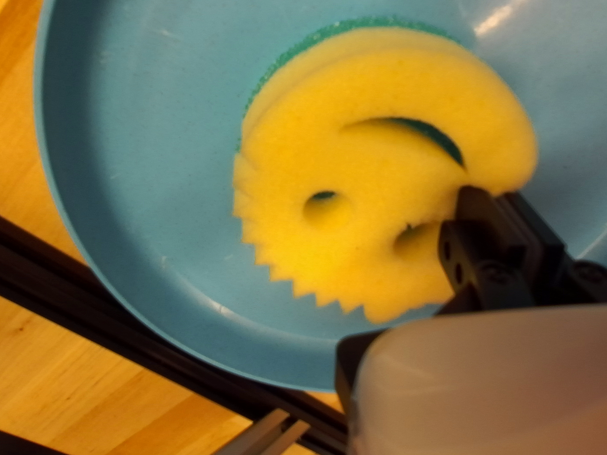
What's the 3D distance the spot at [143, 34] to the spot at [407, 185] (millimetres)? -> About 98 mm.
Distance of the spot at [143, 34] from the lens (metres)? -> About 0.143 m.
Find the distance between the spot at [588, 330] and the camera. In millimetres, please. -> About 74 mm.
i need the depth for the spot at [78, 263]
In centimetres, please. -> About 19.8 cm.
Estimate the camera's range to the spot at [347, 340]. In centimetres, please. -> About 10.4 cm.
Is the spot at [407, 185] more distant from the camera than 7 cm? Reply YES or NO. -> YES.
